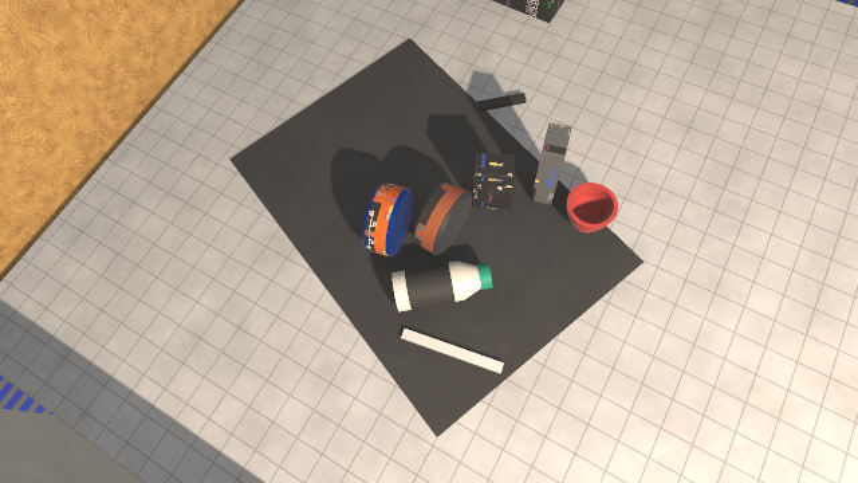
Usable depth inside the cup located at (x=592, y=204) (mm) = 34
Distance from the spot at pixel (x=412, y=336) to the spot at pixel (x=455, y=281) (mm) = 85
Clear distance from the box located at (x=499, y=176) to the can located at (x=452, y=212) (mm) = 6
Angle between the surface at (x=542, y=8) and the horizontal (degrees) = 90
